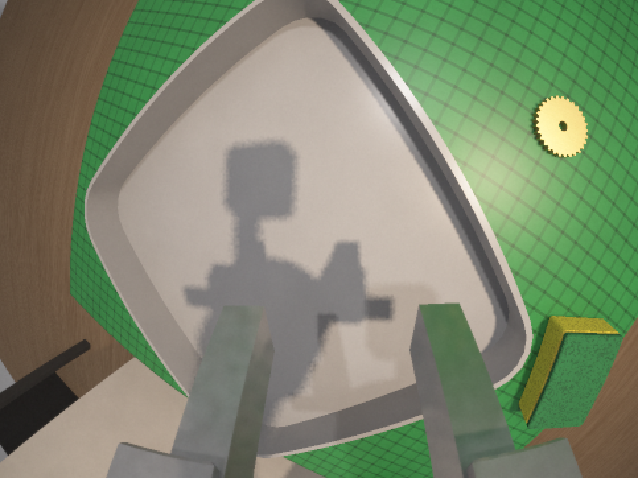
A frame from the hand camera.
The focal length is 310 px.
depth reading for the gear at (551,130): 16 cm.
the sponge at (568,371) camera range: 16 cm.
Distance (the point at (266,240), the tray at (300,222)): 3 cm.
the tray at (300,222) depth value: 23 cm.
